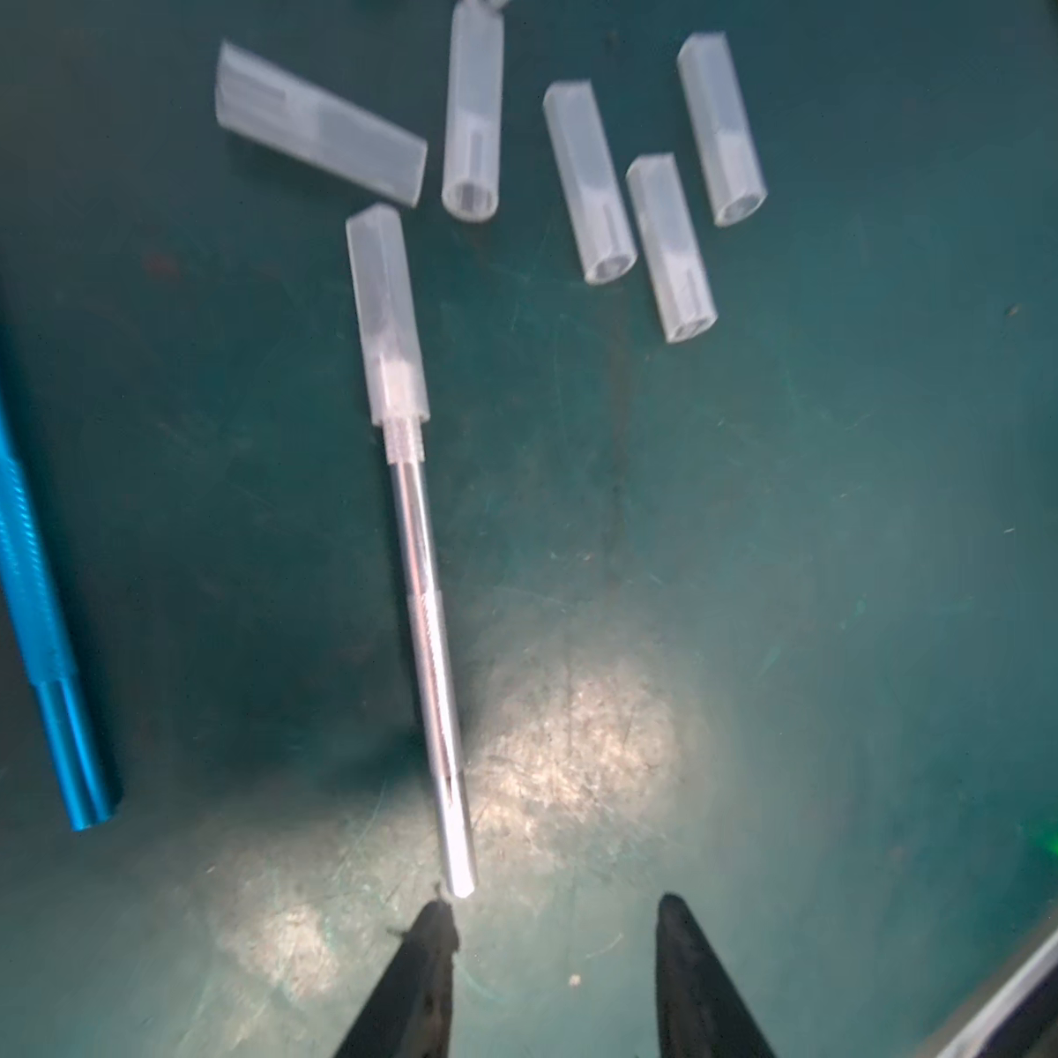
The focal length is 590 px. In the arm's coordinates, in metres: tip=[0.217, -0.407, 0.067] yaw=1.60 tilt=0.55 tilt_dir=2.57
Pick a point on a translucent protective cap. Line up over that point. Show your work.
Translucent protective cap: at (372, 229)
Where the gripper would land: (486, 776)
Error right in the image: about -0.026 m
Error up in the image: about 0.115 m
Image right, in the arm's axes = (cos(yaw), sin(yaw)) = (cos(1.60), sin(1.60)) = (-0.029, 1.000)
Image up, in the arm's axes = (-sin(yaw), cos(yaw)) = (-1.000, -0.029)
Move = error right * image right + error up * image up = -0.026 * (-0.029, 1.000) + 0.115 * (-1.000, -0.029) = (-0.114, -0.029) m
New position = tip + move = (0.217, -0.407) + (-0.114, -0.029) = (0.103, -0.436) m
Distance to move = sqrt((-0.114)^2 + (-0.029)^2) = 0.118 m
Lined up before the move (within 0.02 m)? 0.118 >= 0.02, so no
